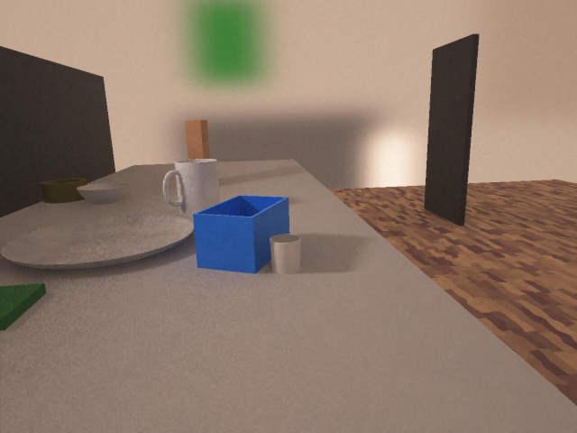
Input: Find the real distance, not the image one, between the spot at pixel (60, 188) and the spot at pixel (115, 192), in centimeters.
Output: around 15.8 cm
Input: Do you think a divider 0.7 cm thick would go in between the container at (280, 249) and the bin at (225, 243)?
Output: yes
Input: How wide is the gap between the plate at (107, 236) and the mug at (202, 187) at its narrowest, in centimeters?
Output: around 5.0 cm
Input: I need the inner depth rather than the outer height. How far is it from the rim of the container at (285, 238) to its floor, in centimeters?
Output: around 3.6 cm
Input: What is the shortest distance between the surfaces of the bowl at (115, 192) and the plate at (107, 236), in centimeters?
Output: around 21.3 cm
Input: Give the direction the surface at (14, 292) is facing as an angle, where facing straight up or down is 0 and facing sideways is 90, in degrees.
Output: around 0 deg
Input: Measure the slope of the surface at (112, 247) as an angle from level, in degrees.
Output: around 0 deg
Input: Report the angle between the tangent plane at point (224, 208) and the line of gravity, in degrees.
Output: around 0 deg
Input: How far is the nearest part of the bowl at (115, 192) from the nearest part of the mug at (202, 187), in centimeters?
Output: around 19.8 cm
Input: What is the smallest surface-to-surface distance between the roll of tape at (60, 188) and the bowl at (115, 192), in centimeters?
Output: around 2.4 cm
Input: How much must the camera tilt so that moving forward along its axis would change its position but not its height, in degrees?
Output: around 14 deg
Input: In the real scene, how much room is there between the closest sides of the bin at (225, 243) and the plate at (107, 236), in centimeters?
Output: around 5.8 cm
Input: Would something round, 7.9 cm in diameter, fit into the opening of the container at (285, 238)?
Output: no
